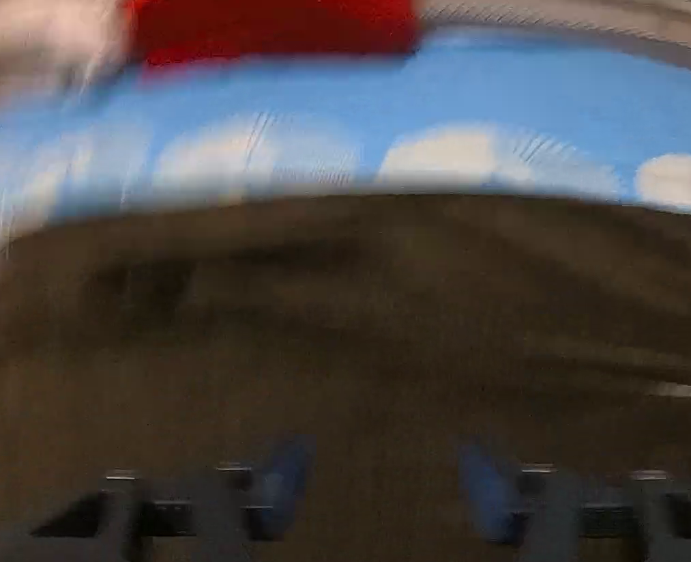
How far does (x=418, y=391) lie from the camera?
32.0 cm

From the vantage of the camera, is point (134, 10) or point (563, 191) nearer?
point (563, 191)

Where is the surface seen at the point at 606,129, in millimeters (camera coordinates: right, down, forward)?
(384, -236, 673)

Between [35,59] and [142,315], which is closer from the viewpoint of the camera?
[142,315]

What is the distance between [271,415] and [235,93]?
73.6 centimetres

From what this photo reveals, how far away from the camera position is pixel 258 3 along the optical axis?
83.0 cm

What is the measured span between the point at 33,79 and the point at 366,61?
78.7 cm

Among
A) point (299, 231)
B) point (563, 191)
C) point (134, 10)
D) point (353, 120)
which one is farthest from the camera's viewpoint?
point (134, 10)

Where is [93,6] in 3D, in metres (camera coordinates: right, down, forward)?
(-0.564, -0.614, 0.912)

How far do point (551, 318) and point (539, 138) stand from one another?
38.0 cm

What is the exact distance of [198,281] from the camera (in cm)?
36.9

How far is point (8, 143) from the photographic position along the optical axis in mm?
875

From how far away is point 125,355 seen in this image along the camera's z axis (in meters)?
0.313

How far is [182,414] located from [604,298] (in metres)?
0.324

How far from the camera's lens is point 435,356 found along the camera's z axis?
0.340 metres

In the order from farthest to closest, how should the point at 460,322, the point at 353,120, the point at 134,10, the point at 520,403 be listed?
the point at 134,10 → the point at 353,120 → the point at 460,322 → the point at 520,403

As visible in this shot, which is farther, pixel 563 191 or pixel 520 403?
pixel 563 191

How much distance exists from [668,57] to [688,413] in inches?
46.55

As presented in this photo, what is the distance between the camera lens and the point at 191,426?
0.275 meters

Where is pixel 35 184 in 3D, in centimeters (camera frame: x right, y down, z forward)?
(-48.5, -15.9, 68.5)

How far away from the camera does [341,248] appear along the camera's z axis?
16.99 inches

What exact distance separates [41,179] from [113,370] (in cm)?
55.6

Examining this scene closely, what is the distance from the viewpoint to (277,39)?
2.924 feet
